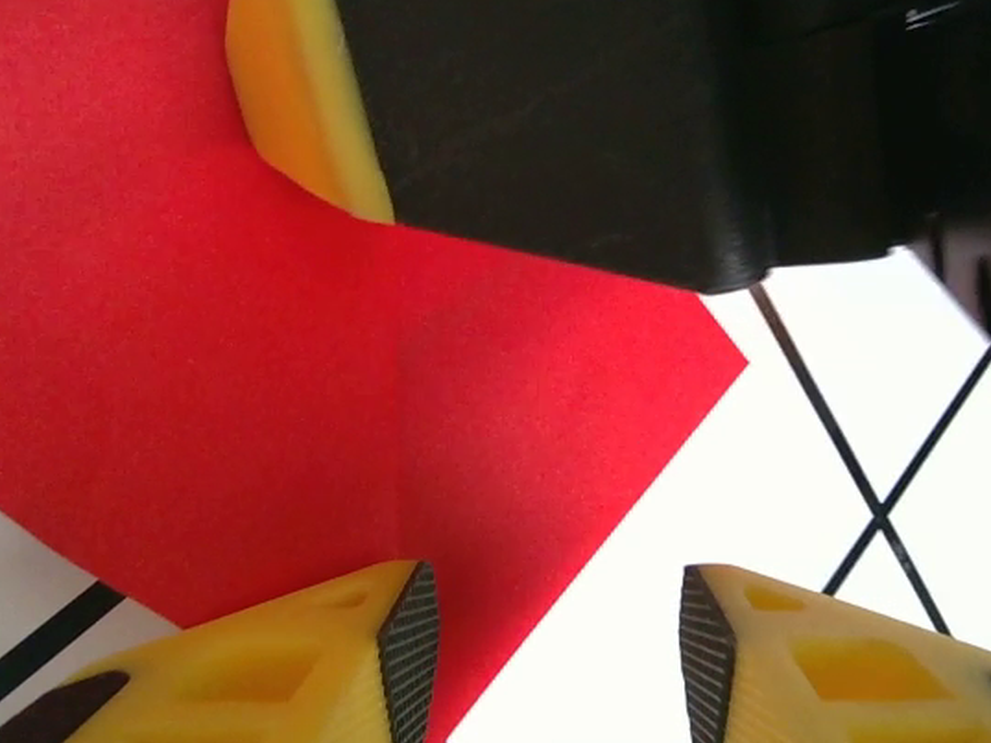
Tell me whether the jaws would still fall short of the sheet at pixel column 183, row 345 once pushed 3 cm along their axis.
no
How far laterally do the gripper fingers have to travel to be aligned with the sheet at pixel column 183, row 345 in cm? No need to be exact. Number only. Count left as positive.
5
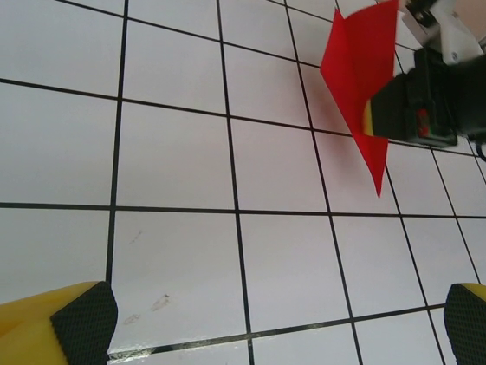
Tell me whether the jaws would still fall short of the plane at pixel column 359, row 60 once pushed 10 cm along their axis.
yes
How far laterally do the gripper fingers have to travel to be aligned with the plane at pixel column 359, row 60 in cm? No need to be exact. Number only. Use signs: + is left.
-8
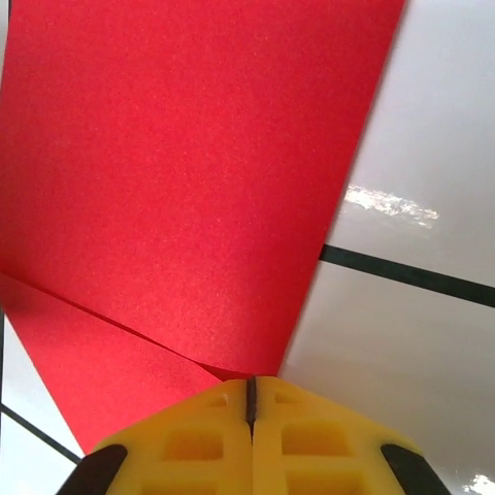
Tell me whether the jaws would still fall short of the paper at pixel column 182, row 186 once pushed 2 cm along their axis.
yes
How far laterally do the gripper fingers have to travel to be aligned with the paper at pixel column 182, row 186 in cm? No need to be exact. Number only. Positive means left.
2
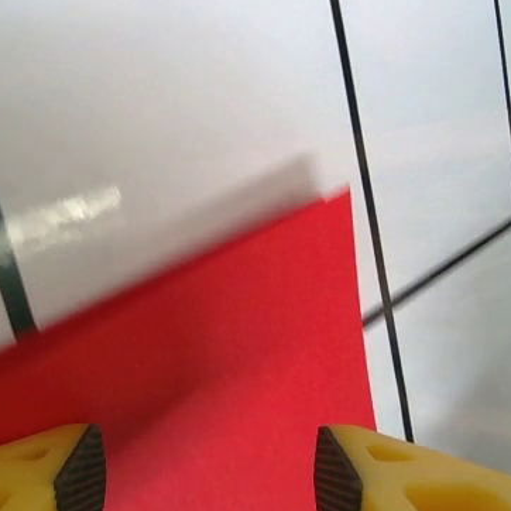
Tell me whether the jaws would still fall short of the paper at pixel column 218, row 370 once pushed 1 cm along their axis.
yes
